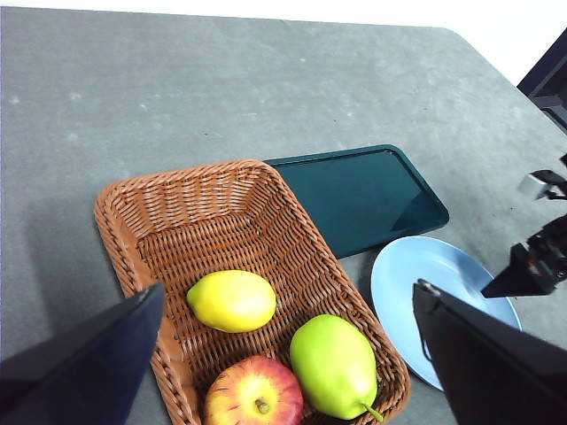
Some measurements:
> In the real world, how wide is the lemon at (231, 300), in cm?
5.4 cm
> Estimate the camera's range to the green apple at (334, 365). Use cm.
32.4 cm
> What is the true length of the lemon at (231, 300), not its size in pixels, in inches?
3.2 in
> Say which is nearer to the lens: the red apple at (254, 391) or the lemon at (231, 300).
The red apple
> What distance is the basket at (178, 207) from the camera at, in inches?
17.0 in
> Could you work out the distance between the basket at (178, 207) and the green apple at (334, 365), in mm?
229 mm
